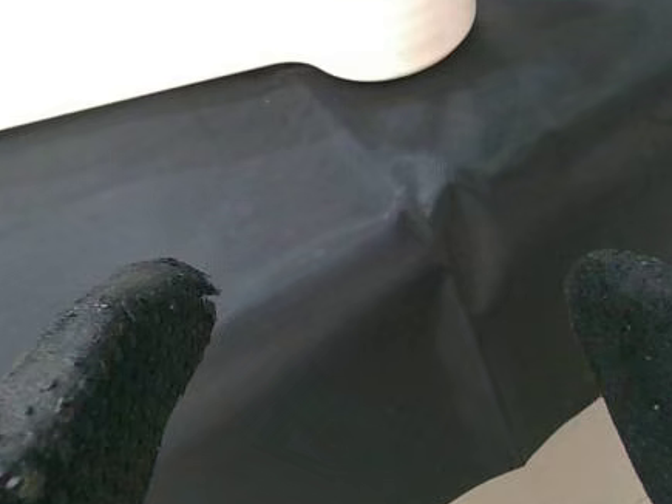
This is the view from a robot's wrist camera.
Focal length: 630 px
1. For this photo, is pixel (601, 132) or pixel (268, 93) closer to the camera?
pixel (601, 132)
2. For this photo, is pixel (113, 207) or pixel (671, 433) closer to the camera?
pixel (671, 433)
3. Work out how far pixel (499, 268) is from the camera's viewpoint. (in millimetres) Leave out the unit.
202
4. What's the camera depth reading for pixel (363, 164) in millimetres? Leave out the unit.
205
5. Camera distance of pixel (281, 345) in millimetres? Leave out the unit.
186
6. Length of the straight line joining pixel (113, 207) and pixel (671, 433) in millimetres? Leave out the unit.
195
